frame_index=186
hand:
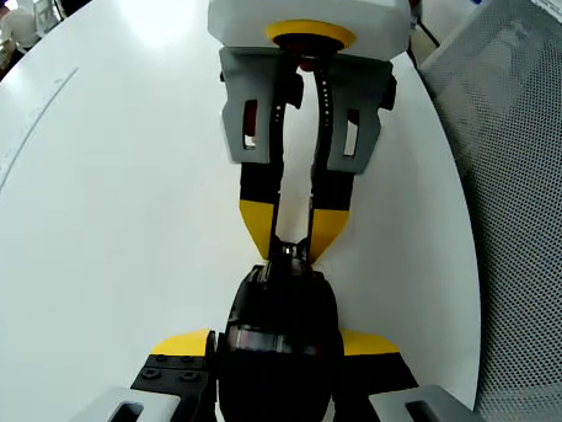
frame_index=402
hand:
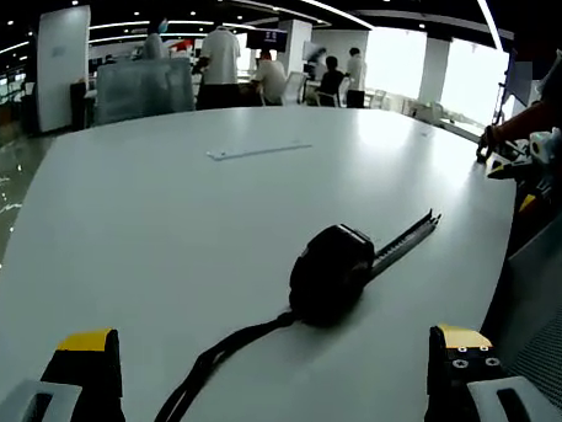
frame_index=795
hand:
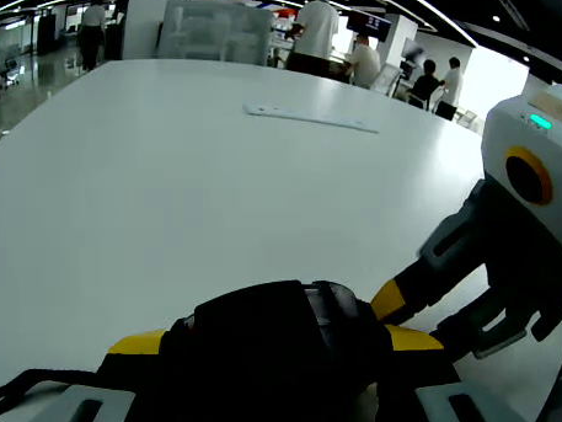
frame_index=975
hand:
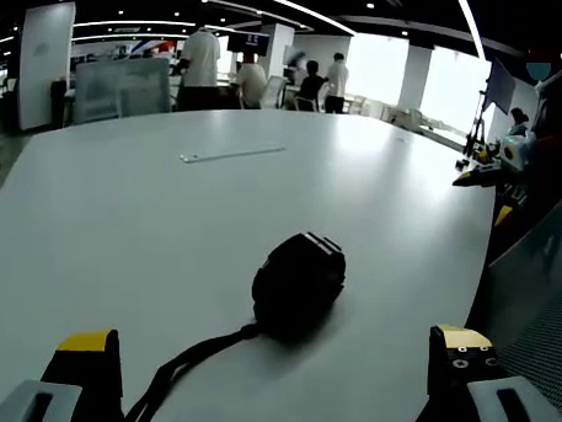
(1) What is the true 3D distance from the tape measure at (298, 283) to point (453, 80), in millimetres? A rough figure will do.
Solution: It's about 6097 millimetres.
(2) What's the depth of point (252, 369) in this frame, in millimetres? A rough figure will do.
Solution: About 182 millimetres.
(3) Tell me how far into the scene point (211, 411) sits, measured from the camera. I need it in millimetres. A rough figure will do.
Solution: 144 millimetres, roughly.
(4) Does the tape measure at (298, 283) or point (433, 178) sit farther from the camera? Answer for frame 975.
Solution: My answer is point (433, 178).
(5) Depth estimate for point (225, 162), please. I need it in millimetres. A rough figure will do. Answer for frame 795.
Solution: I'd say 268 millimetres.
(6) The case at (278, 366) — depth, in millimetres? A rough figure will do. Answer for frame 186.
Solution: About 75 millimetres from the camera.
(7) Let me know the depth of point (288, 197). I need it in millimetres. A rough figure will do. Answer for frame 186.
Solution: The camera is 197 millimetres from point (288, 197).
